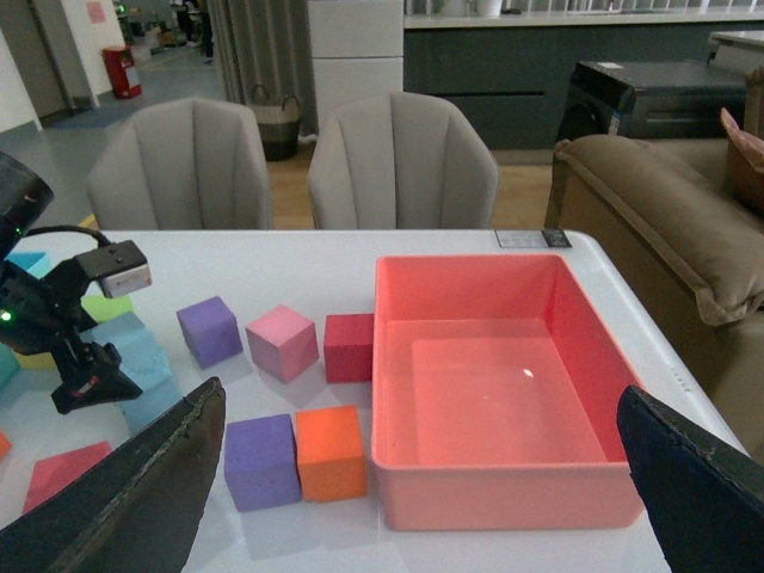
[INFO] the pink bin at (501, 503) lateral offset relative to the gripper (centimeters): right by 8.9
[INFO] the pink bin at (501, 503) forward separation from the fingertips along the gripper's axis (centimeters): 17.3
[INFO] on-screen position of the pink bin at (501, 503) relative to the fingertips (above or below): below
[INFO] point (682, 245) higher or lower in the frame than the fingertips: higher
